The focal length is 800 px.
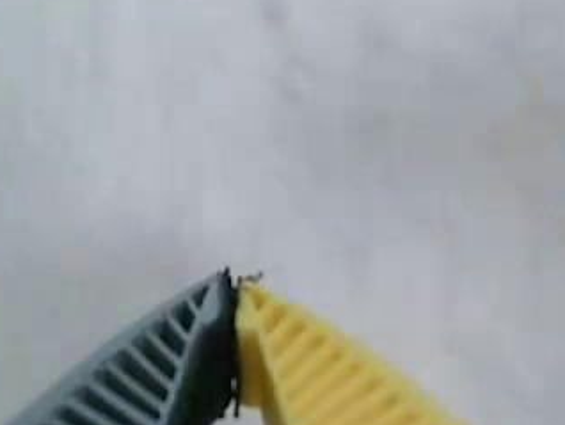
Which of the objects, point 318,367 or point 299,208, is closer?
point 318,367

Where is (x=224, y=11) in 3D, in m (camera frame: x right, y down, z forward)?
(-0.014, -0.049, 0.192)

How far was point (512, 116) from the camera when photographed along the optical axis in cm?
16.8

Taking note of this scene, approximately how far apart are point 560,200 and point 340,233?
0.045 m

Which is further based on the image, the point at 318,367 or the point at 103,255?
the point at 103,255

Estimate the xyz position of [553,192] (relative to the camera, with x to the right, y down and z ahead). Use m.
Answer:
(0.055, -0.004, 0.161)

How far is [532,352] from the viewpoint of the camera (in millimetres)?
154

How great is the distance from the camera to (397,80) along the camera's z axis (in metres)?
0.176

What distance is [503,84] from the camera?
17.0cm

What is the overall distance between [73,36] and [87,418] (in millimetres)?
127

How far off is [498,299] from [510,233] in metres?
0.014

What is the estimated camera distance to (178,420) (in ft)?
0.335

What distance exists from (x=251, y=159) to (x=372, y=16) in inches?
1.70

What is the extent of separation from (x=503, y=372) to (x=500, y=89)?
59 mm

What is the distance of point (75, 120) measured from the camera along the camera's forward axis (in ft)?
0.634

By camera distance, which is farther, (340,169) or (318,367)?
(340,169)

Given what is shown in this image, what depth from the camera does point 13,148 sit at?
195 mm

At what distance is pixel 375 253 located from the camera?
0.546 ft

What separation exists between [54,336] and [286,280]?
5.3cm

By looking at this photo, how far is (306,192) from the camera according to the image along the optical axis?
174mm

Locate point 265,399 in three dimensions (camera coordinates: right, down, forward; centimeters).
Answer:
(-0.2, 2.6, 11.5)
